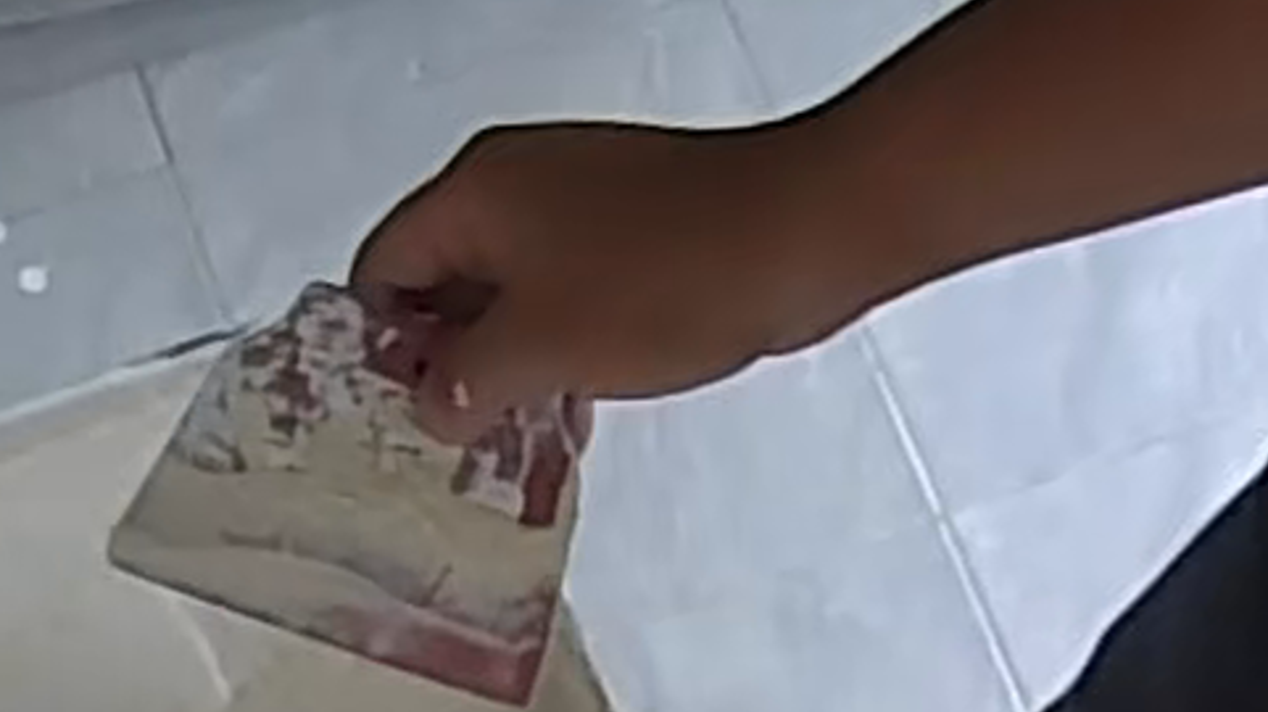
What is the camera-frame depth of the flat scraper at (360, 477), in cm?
55.5
